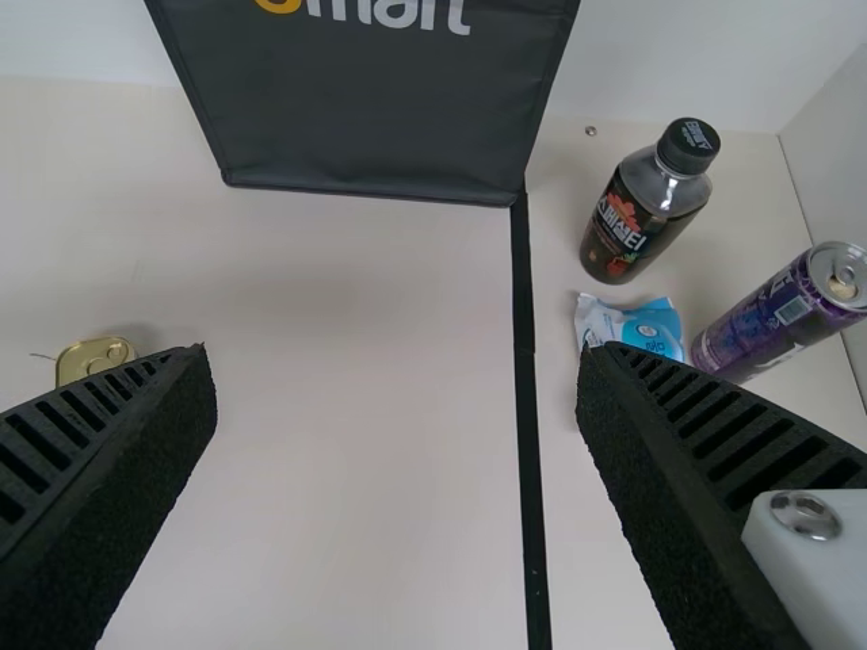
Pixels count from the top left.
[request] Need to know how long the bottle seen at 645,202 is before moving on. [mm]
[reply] 165
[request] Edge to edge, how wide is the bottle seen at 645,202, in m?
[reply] 0.071
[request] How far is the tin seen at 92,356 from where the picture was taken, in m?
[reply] 0.397
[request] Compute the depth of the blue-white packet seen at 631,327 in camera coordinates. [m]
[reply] 0.430
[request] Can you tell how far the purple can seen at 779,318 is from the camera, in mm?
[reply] 379
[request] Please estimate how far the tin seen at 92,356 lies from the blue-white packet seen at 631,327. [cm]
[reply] 41.9
